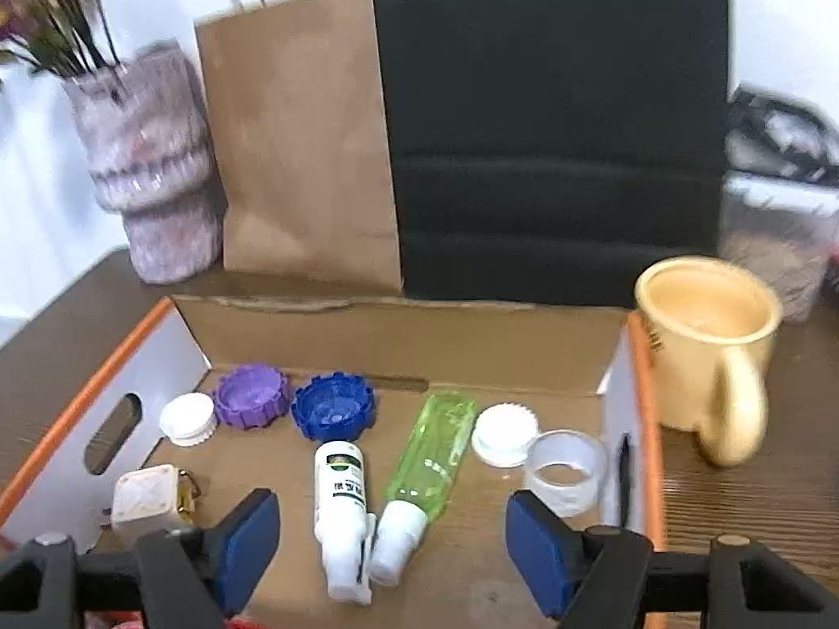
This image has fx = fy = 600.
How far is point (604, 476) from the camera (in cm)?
31.3
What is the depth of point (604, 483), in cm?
31.4
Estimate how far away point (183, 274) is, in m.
0.61
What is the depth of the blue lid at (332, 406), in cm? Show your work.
True size ~ 5.6 cm
Endpoints: (291, 406), (375, 406)
Size in the image = 375 - 291 = 84 px
Depth = focal length * true size / size in the image = 600 * 5.6 / 84 = 40.0 cm
